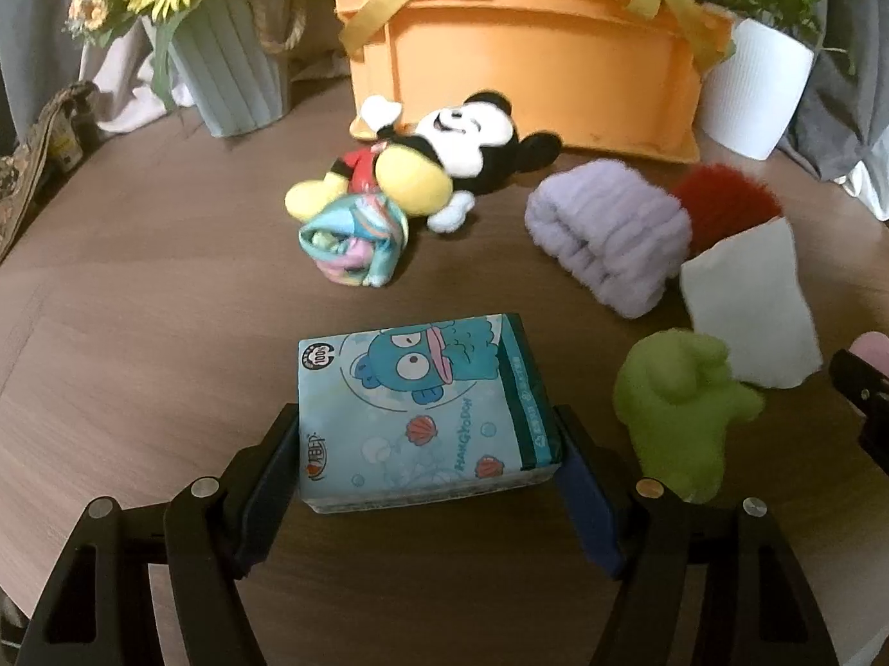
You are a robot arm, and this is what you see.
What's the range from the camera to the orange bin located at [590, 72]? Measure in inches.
Maybe 9 inches.
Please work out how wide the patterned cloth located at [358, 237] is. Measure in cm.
Around 5 centimetres across.
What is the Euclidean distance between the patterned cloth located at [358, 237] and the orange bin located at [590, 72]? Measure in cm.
Estimated: 20 centimetres.
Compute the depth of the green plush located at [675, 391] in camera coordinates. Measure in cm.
The depth is 10 centimetres.
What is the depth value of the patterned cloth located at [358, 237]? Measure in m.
0.17 metres.
